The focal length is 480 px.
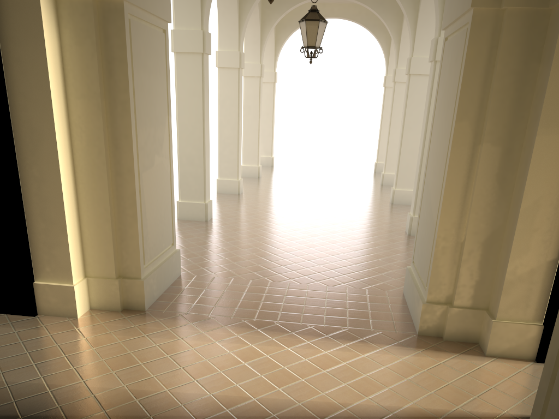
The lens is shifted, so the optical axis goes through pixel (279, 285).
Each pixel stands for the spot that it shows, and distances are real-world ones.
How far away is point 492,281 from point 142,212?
14.1ft

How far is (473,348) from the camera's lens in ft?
18.5

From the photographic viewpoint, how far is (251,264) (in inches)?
327

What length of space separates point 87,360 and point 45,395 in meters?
0.68

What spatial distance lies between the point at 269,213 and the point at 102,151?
7.04m

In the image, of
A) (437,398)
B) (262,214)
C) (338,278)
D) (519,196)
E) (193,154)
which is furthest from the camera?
(262,214)

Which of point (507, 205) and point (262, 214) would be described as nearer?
point (507, 205)

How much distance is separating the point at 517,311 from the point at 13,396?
522 centimetres

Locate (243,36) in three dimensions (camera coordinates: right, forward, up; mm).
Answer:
(-1012, 13537, 7052)

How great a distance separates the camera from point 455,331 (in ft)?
18.9

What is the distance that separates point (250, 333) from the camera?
5.78 m

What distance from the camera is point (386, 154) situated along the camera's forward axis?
17.5 m

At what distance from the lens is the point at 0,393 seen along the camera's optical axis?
4413 mm

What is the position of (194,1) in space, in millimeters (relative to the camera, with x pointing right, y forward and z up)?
(-1720, 9626, 5718)

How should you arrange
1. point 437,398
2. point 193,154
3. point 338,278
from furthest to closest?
point 193,154
point 338,278
point 437,398

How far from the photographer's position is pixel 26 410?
4.18 meters

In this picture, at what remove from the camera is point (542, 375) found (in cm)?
263

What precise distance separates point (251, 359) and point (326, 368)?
2.67 feet

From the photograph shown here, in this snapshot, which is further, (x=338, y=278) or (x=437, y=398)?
(x=338, y=278)

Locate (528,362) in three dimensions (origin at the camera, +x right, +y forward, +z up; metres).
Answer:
(2.80, 5.38, -0.86)

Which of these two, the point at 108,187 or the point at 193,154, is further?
the point at 193,154

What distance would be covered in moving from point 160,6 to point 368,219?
7.39 meters

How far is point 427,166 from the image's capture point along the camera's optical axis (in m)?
6.52
